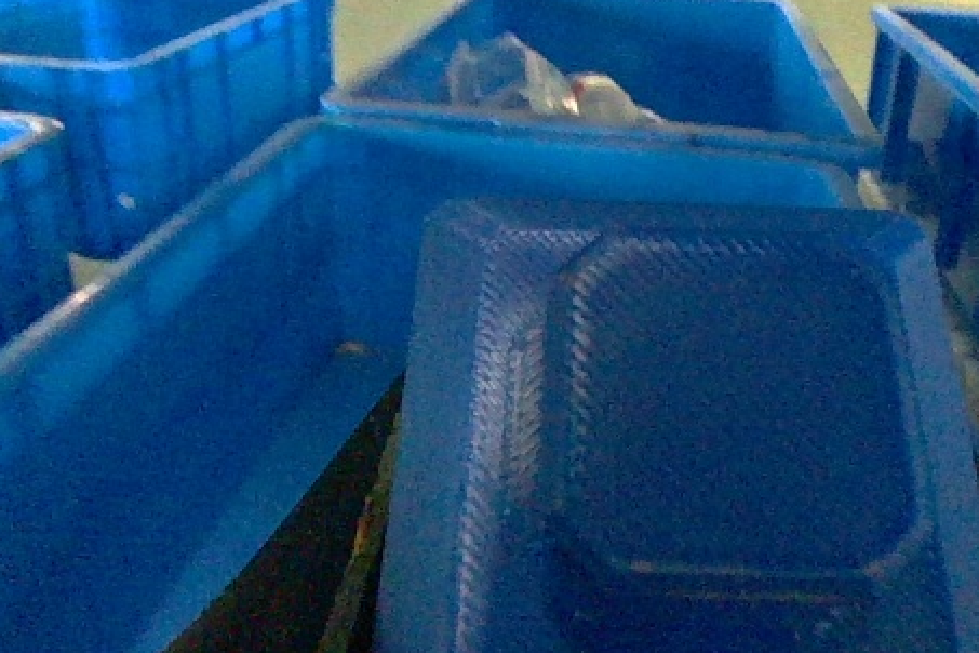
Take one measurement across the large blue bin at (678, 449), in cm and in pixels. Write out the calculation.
Real size ≈ 4.3 cm
Edge pixels: (400, 449), (967, 449)
Apparent size = 967 − 400 = 567 px
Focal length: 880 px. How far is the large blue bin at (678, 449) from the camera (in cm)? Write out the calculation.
Distance from the camera = focal length × real size / apparent size = 880 × 4.3 / 567 = 6.7 cm
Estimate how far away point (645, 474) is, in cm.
6.2
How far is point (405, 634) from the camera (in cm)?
6.1
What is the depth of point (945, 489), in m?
0.06
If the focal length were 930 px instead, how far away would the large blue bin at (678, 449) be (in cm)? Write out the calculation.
Distance from the camera = focal length × real size / apparent size = 930 × 4.3 / 567 = 7.1 cm
